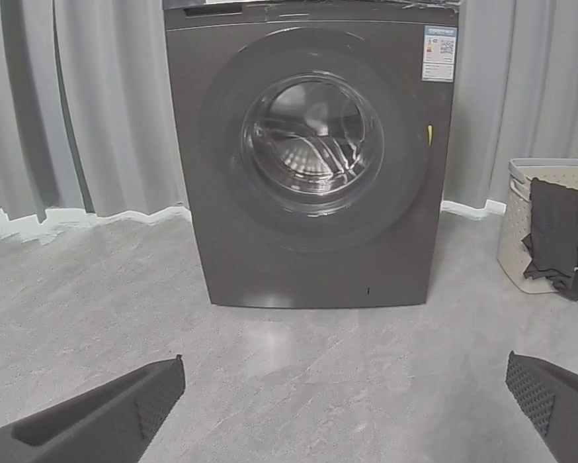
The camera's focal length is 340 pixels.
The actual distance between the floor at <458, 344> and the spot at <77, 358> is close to 97 cm.
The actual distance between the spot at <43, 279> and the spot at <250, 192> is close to 92 cm.
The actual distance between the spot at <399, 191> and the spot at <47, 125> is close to 143 cm.
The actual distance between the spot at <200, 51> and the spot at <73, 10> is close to 91 cm.
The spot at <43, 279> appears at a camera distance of 111 cm.
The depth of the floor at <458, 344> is 77 cm.
